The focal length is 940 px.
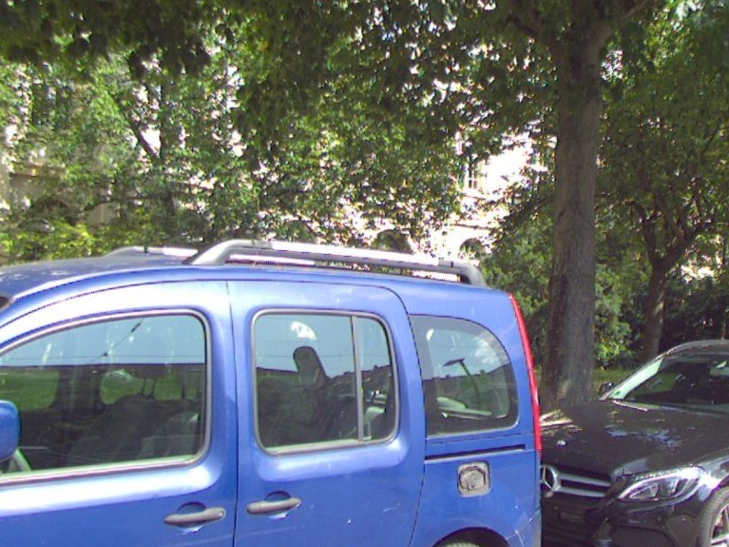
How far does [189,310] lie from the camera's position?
3.36 meters

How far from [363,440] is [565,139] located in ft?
27.1

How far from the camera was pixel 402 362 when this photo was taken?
3949 millimetres

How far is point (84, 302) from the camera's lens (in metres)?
3.22

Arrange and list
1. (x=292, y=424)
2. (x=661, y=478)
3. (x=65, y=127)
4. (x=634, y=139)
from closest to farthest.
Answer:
(x=292, y=424) < (x=661, y=478) < (x=634, y=139) < (x=65, y=127)

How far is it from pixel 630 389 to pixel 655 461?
1.81 metres

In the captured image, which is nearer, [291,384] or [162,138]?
[291,384]

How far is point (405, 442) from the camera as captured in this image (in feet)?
12.7

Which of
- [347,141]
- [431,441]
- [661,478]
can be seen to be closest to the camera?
[431,441]

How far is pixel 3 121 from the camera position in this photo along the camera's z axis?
20.8 metres

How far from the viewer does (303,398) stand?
4704 millimetres

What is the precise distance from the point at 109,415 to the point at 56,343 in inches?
60.7

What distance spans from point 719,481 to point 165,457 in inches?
139

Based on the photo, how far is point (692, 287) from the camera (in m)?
34.4

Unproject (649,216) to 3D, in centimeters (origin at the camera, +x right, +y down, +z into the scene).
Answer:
(621, -118, 2059)

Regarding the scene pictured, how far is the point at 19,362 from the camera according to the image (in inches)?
120

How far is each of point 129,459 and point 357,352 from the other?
3.82 feet

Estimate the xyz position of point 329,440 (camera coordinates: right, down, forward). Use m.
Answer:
(-0.14, 0.64, 3.68)

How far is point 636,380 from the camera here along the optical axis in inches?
294

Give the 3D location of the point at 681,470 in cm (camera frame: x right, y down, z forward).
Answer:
(200, 120, 588)

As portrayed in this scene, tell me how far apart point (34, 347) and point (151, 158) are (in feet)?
67.9

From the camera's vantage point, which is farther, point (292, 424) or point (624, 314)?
point (624, 314)

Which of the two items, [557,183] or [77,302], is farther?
[557,183]
